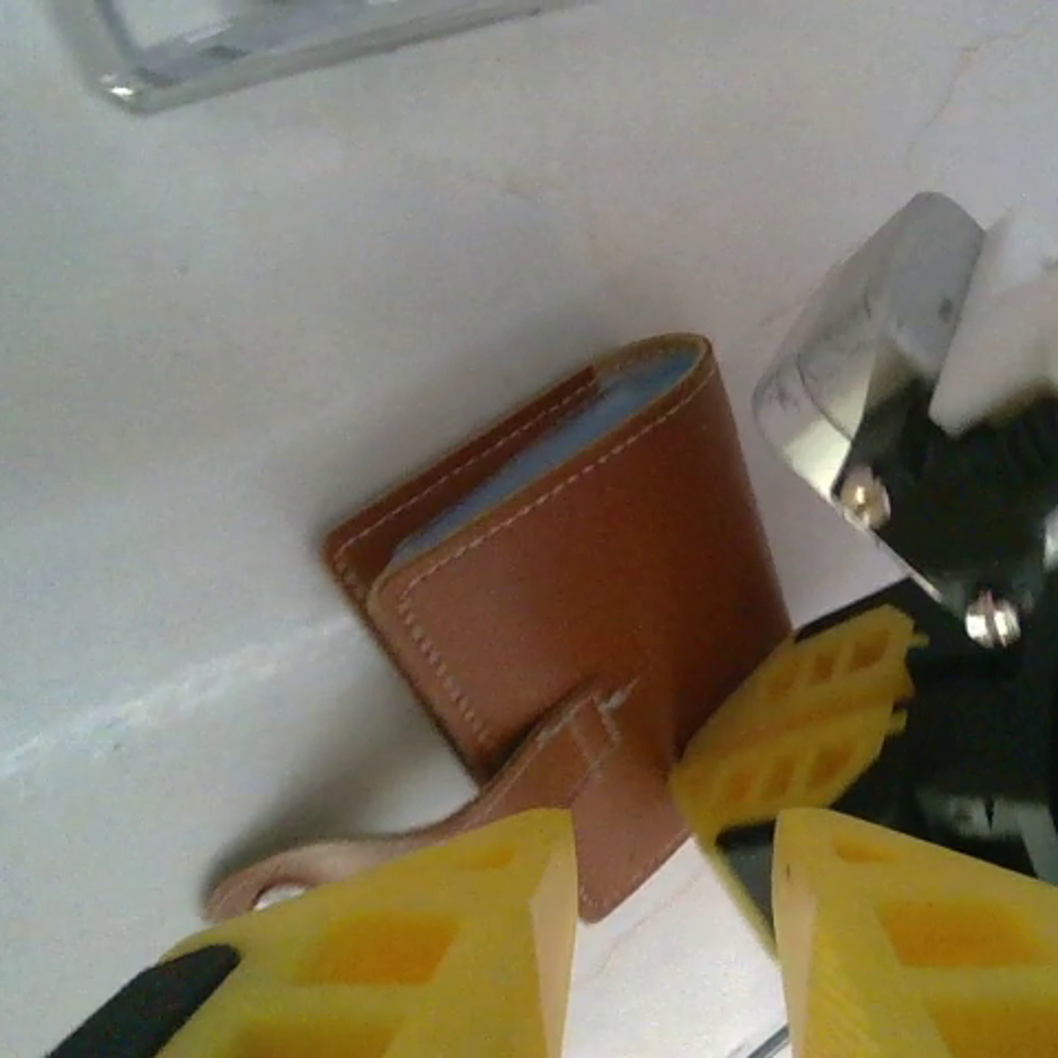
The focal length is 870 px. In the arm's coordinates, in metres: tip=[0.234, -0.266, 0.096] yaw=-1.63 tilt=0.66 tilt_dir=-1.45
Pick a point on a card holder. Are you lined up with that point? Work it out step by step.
Card holder: at (567, 594)
Spot straight below the gripper: (444, 649)
Error right in the picture: about 0.022 m
Error up in the picture: about 0.004 m
Picture right, in the arm's axes = (cos(yaw), sin(yaw)) = (cos(-1.63), sin(-1.63)) = (-0.059, -0.998)
Picture up, in the arm's axes = (-sin(yaw), cos(yaw)) = (0.998, -0.059)
Move = error right * picture right + error up * picture up = 0.022 * (-0.059, -0.998) + 0.004 * (0.998, -0.059) = (0.003, -0.022) m
Goal = tip + move = (0.234, -0.266) + (0.003, -0.022) = (0.237, -0.288) m
Length of the move = sqrt(0.003^2 + (-0.022)^2) = 0.022 m
Lined up (within 0.02 m)? 0.022 >= 0.02, so no
